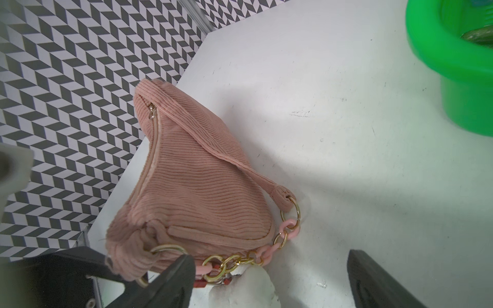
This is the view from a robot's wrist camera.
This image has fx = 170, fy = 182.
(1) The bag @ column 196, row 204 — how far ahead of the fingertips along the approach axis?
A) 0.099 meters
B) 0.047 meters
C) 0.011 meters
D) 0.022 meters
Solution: B
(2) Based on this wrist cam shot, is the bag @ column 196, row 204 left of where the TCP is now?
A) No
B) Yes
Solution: B
